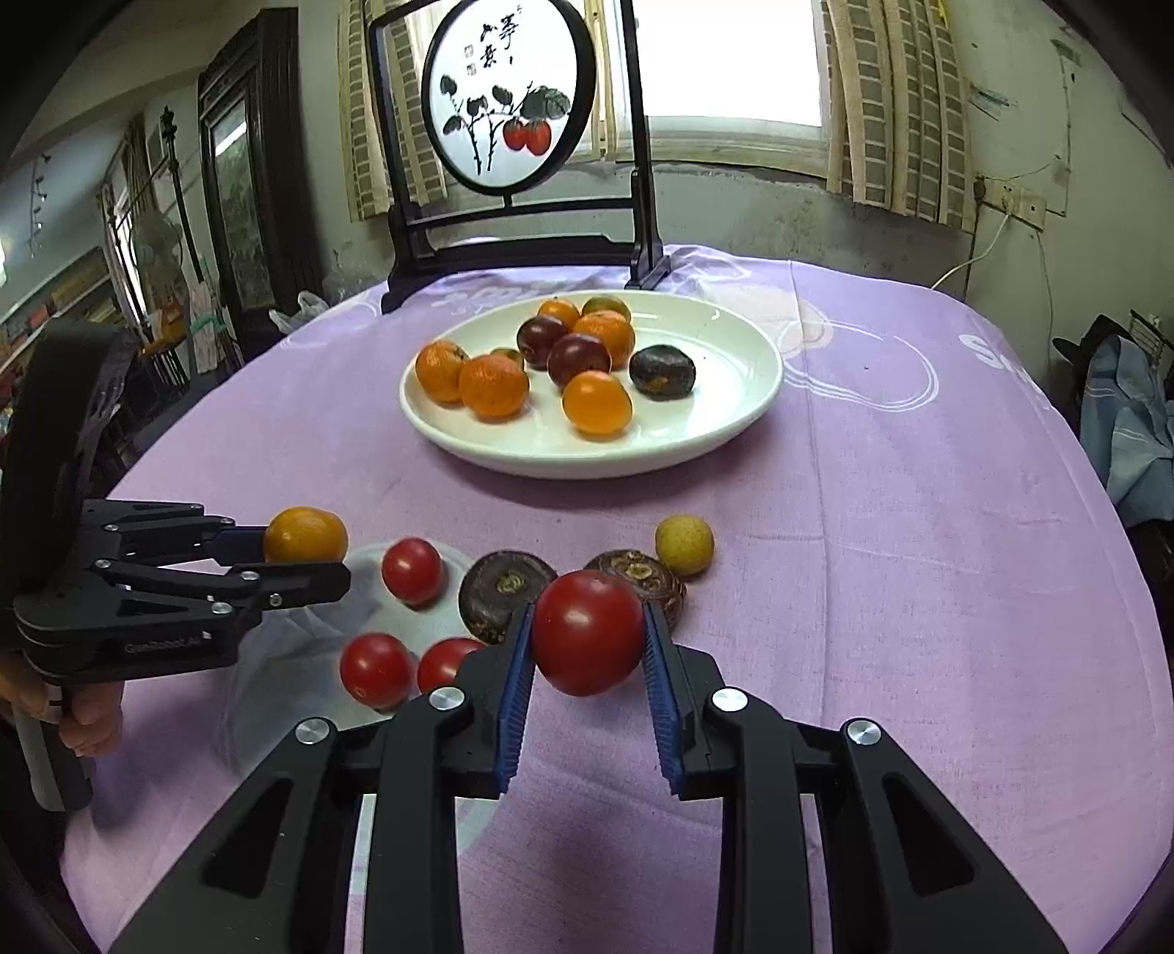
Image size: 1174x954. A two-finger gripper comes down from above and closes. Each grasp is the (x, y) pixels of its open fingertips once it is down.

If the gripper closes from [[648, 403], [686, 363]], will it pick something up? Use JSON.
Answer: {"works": true}

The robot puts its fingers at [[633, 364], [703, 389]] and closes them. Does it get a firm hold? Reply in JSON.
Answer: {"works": true}

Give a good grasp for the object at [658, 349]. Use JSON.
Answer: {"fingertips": [[614, 380], [710, 380]]}

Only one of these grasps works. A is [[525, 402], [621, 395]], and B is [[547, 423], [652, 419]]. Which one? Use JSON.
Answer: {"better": "B", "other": "slips"}

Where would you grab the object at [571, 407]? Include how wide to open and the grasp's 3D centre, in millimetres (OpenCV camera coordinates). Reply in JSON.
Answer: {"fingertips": [[533, 421], [666, 418]], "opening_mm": 78, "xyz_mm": [5, -46, 259]}

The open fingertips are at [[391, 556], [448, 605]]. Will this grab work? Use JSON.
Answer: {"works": true}

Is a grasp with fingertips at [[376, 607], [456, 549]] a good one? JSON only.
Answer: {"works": true}

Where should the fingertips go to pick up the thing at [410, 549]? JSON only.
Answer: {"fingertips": [[373, 608], [461, 550]]}

